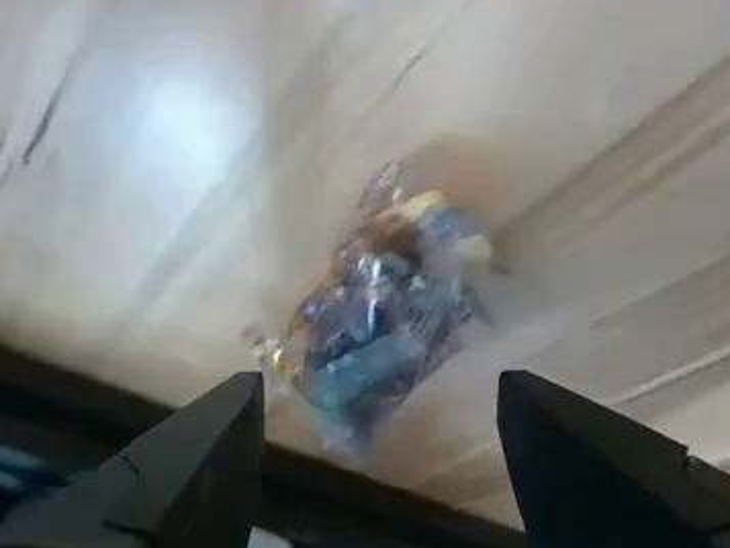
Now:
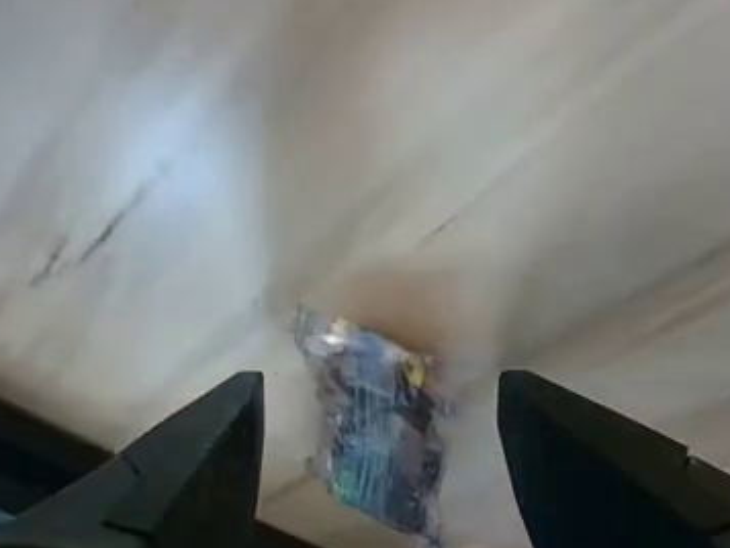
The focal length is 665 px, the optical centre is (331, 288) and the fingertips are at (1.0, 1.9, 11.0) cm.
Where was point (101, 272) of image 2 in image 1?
[48, 173]
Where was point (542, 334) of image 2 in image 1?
[539, 185]
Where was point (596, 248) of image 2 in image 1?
[583, 75]
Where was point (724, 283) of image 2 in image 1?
[718, 116]
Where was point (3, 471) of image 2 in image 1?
out of view
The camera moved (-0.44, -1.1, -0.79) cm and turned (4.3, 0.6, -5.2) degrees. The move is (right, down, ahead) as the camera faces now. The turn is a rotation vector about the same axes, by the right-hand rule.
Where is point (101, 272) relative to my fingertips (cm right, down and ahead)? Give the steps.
In image 1: (48, 173)
Lens distortion: small
With the camera's turn undone = (48, 173) rotated by (-4.3, -0.6, 5.2) degrees = (52, 198)
Parallax in y = 198 - 272 = -74 px
Pixels from centre = 198 - 288 = -90 px
Depth = (focal length * move down - pixels from centre * move ahead) / parallax = (665 * (-1.1) - (-90) * (-0.79)) / (-74) = (-731.5 - 71.1) / (-74) = -802.6 / (-74) = 10.8 cm
Right of the camera = (x - centre x) * depth / focal length = (101 - 331) * 10.8 / 665 = -3.7 cm
Down from the camera = (y - centre y) * depth / focal length = (272 - 288) * 10.8 / 665 = -0.3 cm
From the fingertips = (right, down, depth) - fingertips = (-3.7, -0.3, 10.8) - (1.0, 1.9, 11.0) = (-4.7, -2.2, -0.2) cm
If I closed now, would that point be between the fingertips? no
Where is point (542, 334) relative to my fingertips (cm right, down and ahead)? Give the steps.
In image 1: (539, 185)
Lens distortion: small
With the camera's turn undone = (539, 185) rotated by (-4.3, -0.6, 5.2) degrees = (536, 254)
Parallax in y = 254 - 334 = -80 px
Pixels from centre = 254 - 288 = -34 px
Depth = (focal length * move down - pixels from centre * move ahead) / parallax = (665 * (-1.1) - (-34) * (-0.79)) / (-80) = (-731.5 - 26.86) / (-80) = -758.36 / (-80) = 9.5 cm
Right of the camera = (x - centre x) * depth / focal length = (542 - 331) * 9.5 / 665 = 3.0 cm
Down from the camera = (y - centre y) * depth / focal length = (334 - 288) * 9.5 / 665 = 0.7 cm
From the fingertips = (right, down, depth) - fingertips = (3.0, 0.7, 9.5) - (1.0, 1.9, 11.0) = (2.0, -1.2, -1.5) cm
If I closed now, would that point be between the fingertips? maybe
